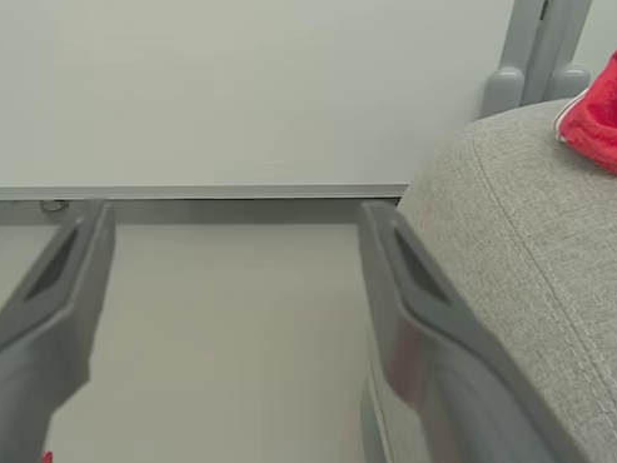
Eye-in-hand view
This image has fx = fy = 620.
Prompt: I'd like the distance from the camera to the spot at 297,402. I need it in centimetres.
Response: 63.1

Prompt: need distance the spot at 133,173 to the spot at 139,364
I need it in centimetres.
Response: 23.4

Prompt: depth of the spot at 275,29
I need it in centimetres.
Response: 63.2

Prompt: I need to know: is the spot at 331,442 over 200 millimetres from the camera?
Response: yes

